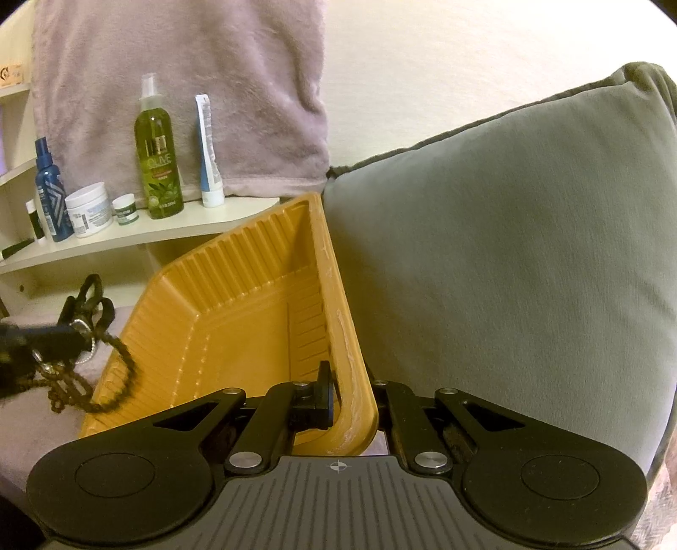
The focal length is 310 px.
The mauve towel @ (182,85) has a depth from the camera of 0.279 m.
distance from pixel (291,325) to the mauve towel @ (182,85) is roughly 0.308 m
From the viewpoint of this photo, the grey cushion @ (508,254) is 0.155 m away.
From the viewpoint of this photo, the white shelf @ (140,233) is 0.306 m away.
